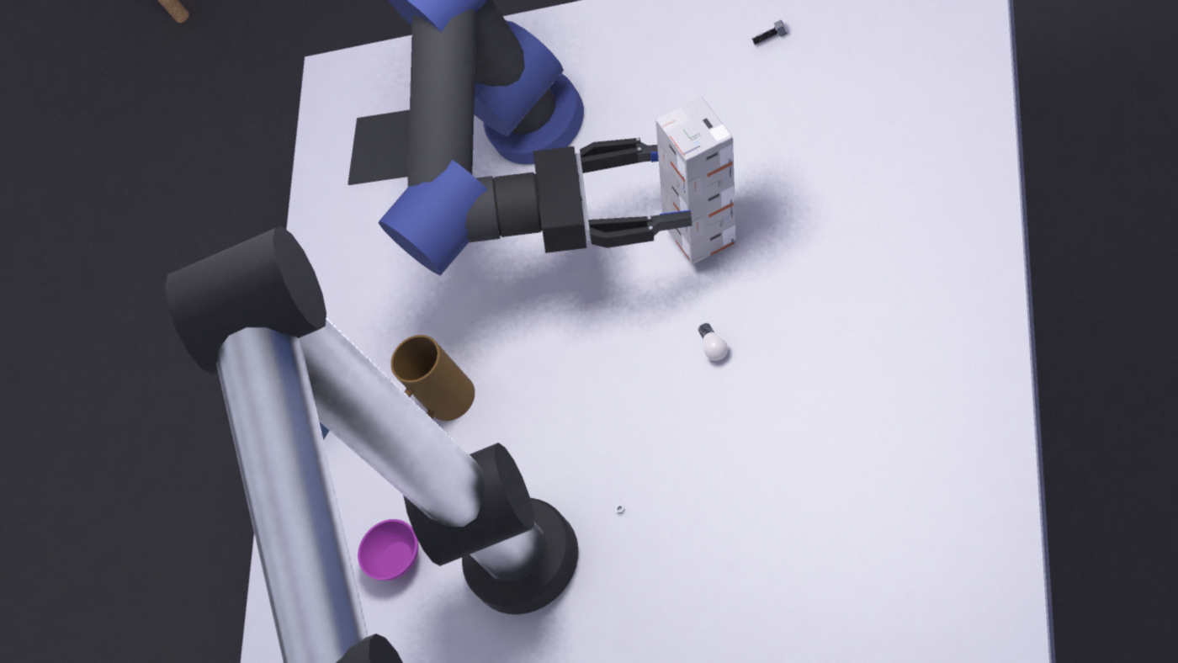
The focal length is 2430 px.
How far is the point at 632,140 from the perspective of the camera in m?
2.982

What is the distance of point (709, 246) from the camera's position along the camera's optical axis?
9.873ft

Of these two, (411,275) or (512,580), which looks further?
(411,275)

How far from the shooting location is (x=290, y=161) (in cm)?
422.2

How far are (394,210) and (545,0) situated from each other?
133.8 cm

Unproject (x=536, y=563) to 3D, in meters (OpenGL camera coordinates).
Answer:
(-0.062, -0.274, -2.876)

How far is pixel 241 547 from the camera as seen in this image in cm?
387.9

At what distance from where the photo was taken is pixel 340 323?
10.514 ft

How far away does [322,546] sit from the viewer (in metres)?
2.253

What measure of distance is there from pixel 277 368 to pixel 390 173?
3.409ft

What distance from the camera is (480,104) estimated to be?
3.115 metres

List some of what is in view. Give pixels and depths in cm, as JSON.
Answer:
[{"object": "mug", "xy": [432, 378], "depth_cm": 298.4}, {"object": "tile", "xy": [380, 148], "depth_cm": 331.6}]

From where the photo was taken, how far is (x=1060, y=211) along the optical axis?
11.882 ft

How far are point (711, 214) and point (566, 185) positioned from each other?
18.0 cm

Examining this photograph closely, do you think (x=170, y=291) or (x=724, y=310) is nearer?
(x=170, y=291)

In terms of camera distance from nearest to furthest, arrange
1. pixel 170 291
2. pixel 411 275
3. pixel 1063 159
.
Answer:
pixel 170 291
pixel 411 275
pixel 1063 159

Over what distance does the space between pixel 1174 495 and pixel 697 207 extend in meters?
0.878

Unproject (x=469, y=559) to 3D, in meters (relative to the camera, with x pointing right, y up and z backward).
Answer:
(-0.143, -0.274, -2.920)
